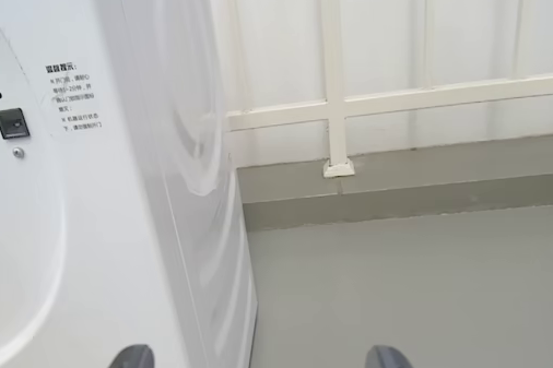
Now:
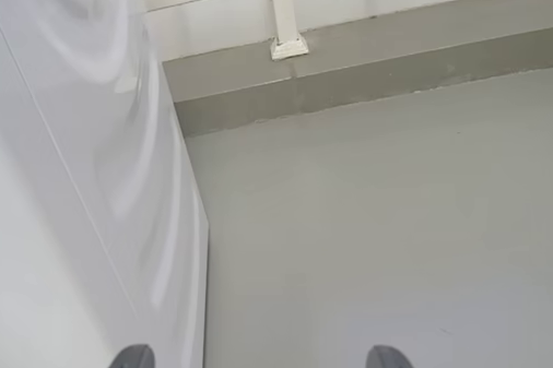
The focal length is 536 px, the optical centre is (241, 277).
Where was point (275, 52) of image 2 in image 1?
[327, 172]
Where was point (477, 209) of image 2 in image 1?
[484, 315]
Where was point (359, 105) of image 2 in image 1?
[395, 220]
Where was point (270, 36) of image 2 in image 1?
[324, 157]
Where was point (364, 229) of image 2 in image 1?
[387, 322]
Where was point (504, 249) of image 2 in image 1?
[501, 350]
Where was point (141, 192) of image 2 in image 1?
[217, 271]
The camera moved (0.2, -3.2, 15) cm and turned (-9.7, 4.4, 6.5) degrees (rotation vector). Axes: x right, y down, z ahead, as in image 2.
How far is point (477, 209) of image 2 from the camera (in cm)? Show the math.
Same point in image 1: (484, 315)
Lens distortion: small
With the camera's turn undone = (484, 315) rotated by (9.7, -4.4, -6.5) degrees = (435, 200)
Shift in x = 435 − 477 = -42 px
Pixels from centre = 435 − 241 = 194 px
Depth = (focal length × move right − pixels from centre × move ahead) / shift = (536 × 0.2 − 194 × 15) / (-42) = (107.2 − 2910) / (-42) = -2802.8 / (-42) = 66.7 cm
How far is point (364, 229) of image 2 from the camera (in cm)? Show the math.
Same point in image 1: (387, 322)
Lens distortion: small
With the camera's turn undone = (387, 322) rotated by (9.7, -4.4, -6.5) degrees = (343, 217)
Shift in x = 343 − 364 = -21 px
Pixels from centre = 343 − 241 = 102 px
Depth = (focal length × move right − pixels from centre × move ahead) / shift = (536 × 0.2 − 102 × 15) / (-21) = (107.2 − 1530) / (-21) = -1422.8 / (-21) = 67.8 cm
